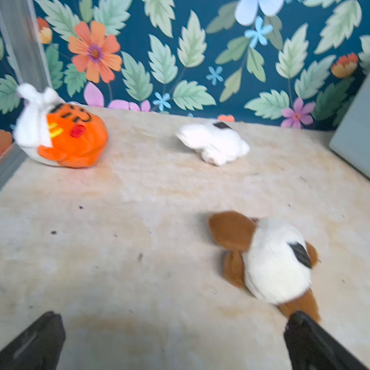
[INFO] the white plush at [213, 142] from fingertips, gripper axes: 0.04 m to the right, 0.00 m up, 0.23 m forward
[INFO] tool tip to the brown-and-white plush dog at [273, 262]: 0.11 m
